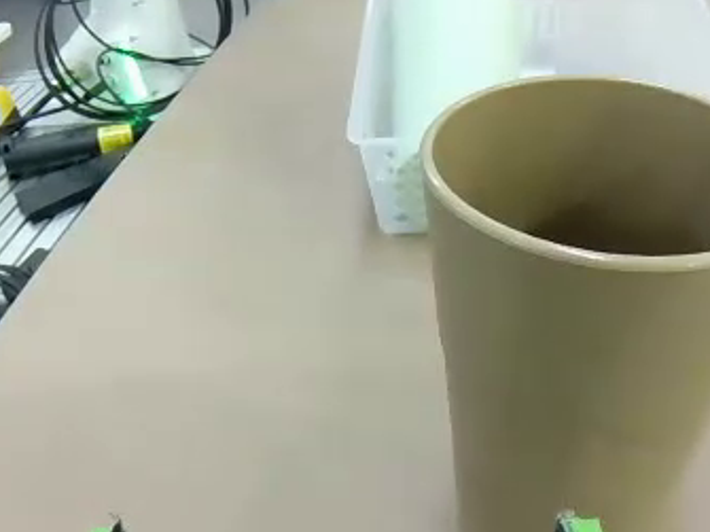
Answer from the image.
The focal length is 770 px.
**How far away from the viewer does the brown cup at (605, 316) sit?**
14.1 cm

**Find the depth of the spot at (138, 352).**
36.3 cm

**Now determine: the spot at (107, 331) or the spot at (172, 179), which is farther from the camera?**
the spot at (172, 179)

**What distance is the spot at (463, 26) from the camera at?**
41.2 cm

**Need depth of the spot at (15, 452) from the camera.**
31.4 cm

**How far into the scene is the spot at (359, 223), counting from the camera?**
43.7 cm

